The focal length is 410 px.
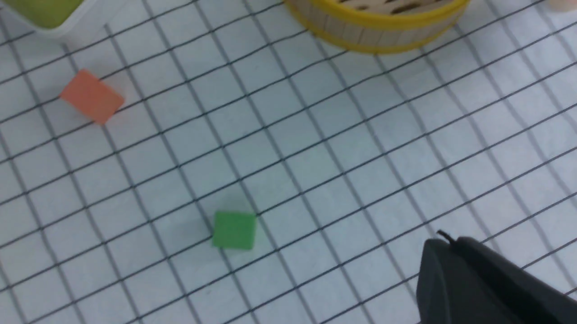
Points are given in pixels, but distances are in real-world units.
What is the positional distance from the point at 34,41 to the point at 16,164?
131 millimetres

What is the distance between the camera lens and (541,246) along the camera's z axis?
38.7 centimetres

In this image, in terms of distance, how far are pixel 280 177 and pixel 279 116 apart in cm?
6.3

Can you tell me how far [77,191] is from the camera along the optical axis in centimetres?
39.6

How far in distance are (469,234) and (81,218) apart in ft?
1.212

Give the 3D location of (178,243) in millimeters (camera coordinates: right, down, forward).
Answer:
(-106, 73, 385)

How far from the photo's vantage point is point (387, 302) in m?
0.377

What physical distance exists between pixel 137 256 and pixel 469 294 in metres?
0.351

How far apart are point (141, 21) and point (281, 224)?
261 millimetres

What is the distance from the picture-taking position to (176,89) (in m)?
0.418

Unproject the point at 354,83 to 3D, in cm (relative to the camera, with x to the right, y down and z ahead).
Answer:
(6.5, -8.7, 42.2)

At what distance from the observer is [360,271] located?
38.1cm

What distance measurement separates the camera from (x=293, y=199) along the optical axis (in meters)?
0.395

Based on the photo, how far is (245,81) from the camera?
0.421 metres

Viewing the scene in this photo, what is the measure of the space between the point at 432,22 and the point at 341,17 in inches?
3.43

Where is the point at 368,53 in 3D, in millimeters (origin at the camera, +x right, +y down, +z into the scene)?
(80, -119, 425)

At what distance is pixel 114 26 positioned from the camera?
43.0cm

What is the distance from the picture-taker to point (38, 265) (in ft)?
1.253
